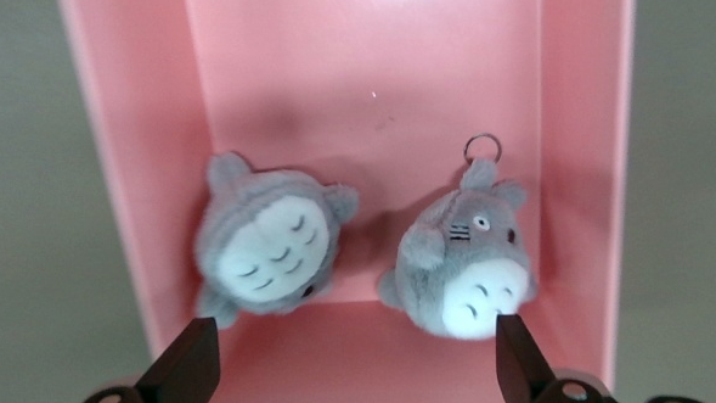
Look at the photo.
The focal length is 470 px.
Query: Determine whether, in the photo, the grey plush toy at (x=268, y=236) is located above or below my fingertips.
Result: above
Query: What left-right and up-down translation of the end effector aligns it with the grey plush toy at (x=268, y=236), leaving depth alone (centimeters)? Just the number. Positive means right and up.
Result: [-5.5, 0.2]
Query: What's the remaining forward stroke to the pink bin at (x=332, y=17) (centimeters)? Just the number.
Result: 13.9
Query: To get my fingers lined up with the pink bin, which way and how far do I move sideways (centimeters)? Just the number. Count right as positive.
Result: -2.2
